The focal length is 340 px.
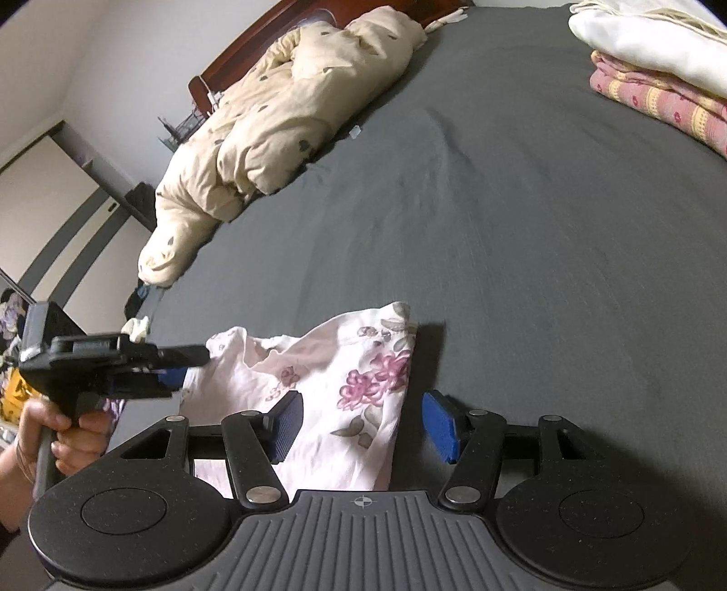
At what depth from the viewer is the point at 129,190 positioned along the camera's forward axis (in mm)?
2058

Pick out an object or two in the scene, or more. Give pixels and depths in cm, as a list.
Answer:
- dark grey bedsheet (523, 237): 18.2 cm
- white floral cotton garment (336, 387): 19.5 cm

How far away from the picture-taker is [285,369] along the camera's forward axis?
0.220 meters

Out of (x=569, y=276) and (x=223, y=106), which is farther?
(x=223, y=106)

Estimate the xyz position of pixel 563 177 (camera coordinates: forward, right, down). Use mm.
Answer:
(185, 133, -92)

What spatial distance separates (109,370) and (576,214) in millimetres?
360

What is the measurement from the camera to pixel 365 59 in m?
0.546

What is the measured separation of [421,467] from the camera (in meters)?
0.143

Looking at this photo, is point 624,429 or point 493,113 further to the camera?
point 493,113

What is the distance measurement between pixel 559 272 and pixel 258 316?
27.9 centimetres

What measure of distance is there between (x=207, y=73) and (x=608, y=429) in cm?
218.3

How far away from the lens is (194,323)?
1.526 ft

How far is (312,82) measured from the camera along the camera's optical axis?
512 millimetres

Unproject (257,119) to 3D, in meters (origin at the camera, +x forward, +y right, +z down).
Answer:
(0.536, -0.203, -0.365)

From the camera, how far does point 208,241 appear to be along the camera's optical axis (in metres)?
0.762

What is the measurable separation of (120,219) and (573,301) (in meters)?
2.753

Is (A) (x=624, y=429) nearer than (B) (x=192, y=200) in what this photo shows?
Yes

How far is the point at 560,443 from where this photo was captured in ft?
0.247
